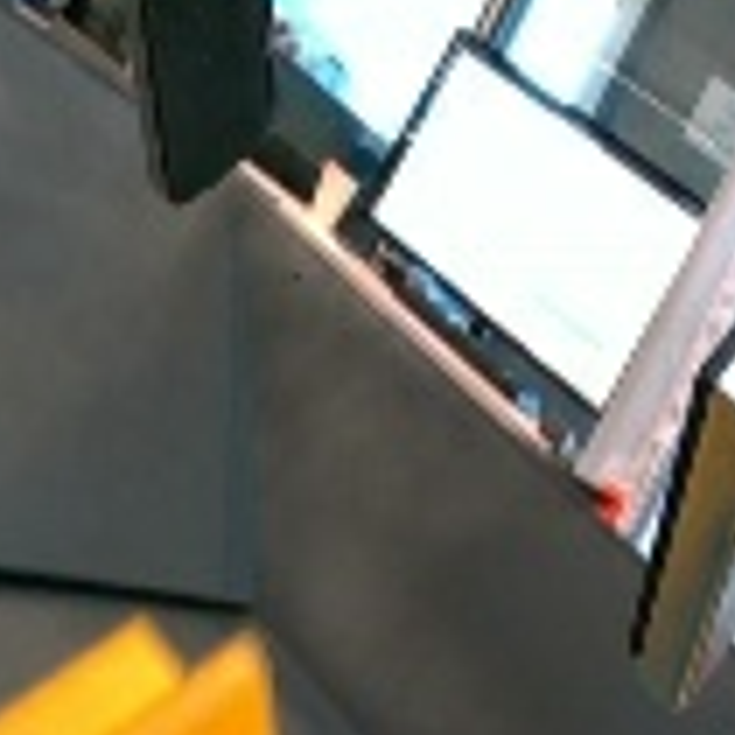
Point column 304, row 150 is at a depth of 154.6in.
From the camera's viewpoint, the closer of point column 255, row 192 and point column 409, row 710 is point column 409, row 710.
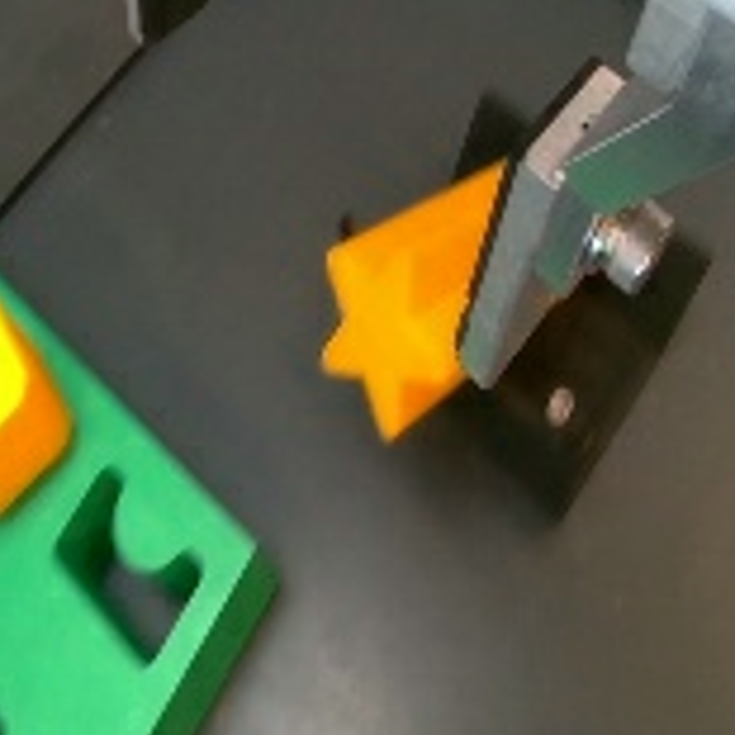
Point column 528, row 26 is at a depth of 17.2in.
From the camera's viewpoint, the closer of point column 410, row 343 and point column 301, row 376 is point column 410, row 343.
